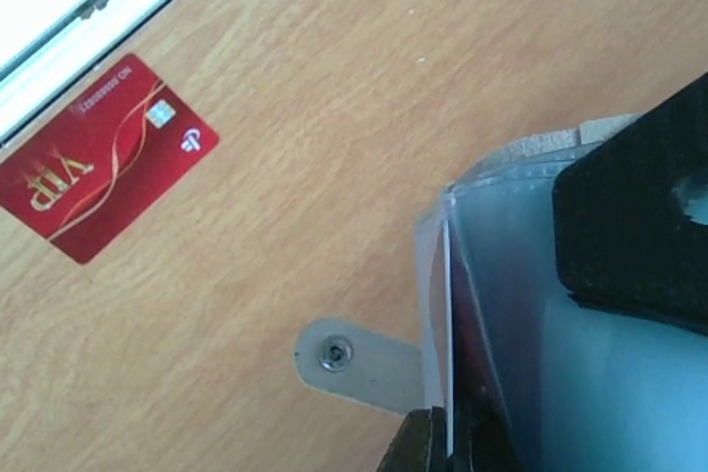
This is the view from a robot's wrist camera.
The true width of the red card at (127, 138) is 5.2 cm.
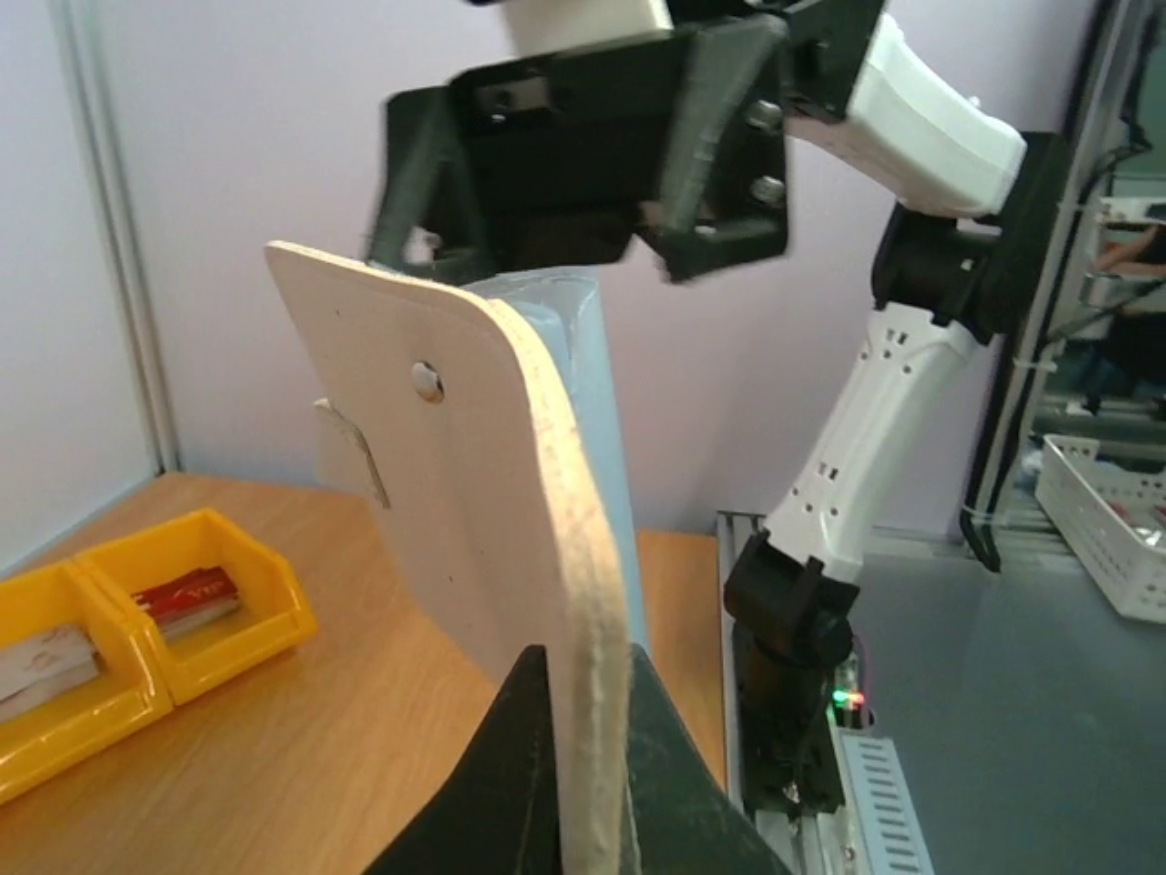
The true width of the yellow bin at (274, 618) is 11.9 cm.
